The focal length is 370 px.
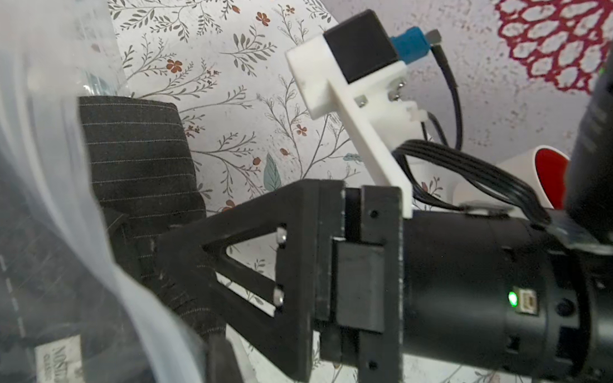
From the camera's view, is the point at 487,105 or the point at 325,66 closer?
the point at 325,66

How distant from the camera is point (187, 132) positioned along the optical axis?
0.893ft

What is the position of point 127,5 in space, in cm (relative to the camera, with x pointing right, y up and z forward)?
(-15.1, 14.8, 27.9)

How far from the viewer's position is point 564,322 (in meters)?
0.151

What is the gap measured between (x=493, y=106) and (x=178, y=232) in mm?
441

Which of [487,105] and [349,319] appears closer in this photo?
[349,319]

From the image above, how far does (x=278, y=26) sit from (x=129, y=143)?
0.696ft

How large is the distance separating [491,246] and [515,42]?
0.368 m

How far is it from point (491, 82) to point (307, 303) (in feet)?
1.402

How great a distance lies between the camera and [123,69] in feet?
0.852

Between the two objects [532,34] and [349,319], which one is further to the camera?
[532,34]

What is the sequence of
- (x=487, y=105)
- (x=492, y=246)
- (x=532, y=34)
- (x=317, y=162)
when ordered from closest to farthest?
(x=492, y=246) < (x=317, y=162) < (x=532, y=34) < (x=487, y=105)

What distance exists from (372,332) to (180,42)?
0.261 m

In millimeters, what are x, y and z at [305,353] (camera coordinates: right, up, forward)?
(-3, -52, 141)

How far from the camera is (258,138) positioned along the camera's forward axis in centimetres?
30.8

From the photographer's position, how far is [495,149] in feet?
1.702

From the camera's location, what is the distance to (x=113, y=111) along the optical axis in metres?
0.231

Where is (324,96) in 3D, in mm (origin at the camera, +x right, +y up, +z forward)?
(7, 42, 178)

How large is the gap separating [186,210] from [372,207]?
14.3cm

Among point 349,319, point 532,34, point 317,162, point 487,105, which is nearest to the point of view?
point 349,319

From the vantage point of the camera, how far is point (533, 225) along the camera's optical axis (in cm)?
17.1

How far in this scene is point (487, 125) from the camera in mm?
509

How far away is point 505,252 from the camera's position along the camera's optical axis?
0.521 feet
